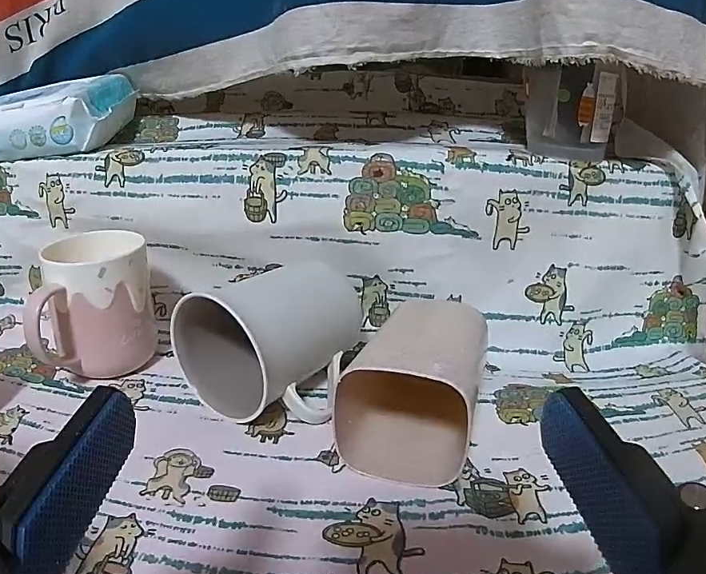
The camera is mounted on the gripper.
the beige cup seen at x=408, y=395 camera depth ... 29.9 cm
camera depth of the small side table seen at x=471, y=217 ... not visible
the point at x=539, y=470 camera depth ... 25.5 cm
